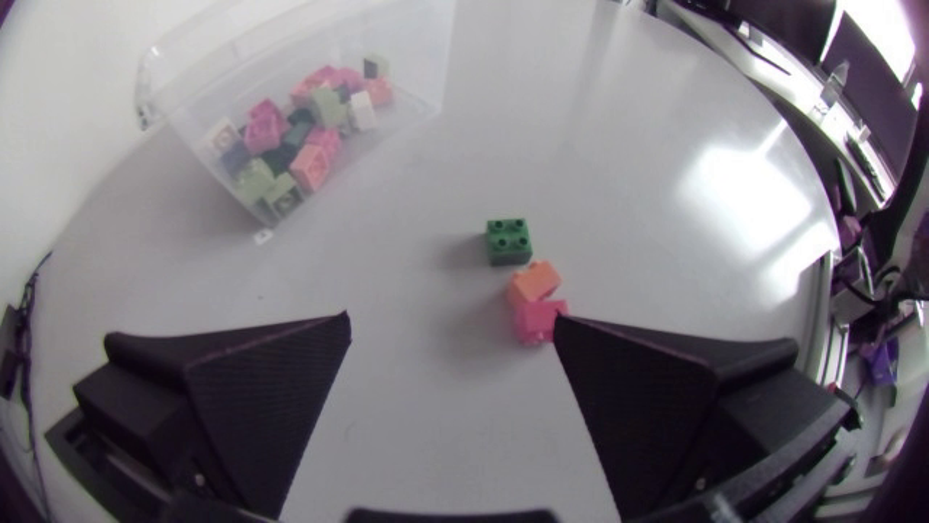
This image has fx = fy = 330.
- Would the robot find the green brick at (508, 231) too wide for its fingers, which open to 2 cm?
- Yes.
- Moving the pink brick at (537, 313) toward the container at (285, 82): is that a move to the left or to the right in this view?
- Left.
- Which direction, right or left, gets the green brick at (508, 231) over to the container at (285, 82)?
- Left.
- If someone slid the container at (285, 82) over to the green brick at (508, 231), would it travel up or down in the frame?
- Down.
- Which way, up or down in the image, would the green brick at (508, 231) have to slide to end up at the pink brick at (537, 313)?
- Down.
